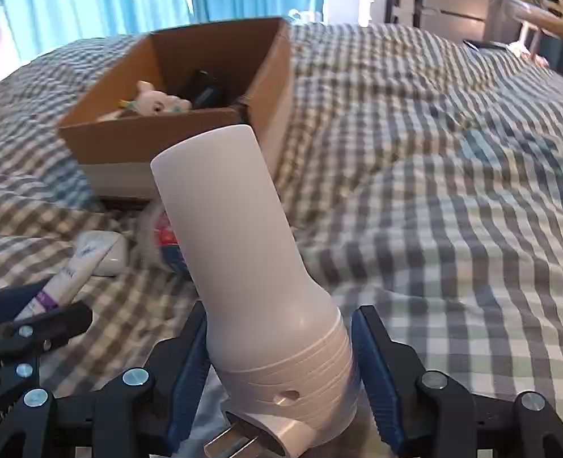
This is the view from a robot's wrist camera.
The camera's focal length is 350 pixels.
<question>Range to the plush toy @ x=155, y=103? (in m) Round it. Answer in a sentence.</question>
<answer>The plush toy @ x=155, y=103 sits 0.35 metres from the camera.</answer>
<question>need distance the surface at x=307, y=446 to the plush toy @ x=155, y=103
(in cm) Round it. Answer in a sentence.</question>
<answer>Measured in 3D, the distance from the surface at x=307, y=446 to the plush toy @ x=155, y=103 is 36 centimetres.</answer>
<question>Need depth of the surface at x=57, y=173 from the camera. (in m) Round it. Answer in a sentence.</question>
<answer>The surface at x=57, y=173 has a depth from the camera of 0.33 metres.</answer>
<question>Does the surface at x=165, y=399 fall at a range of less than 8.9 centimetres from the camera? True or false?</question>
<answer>true</answer>
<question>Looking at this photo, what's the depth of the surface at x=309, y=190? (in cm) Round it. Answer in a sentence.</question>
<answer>The z-distance from the camera to the surface at x=309, y=190 is 31 centimetres.</answer>
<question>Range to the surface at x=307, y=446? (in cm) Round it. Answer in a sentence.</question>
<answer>The distance between the lens and the surface at x=307, y=446 is 9 centimetres.</answer>
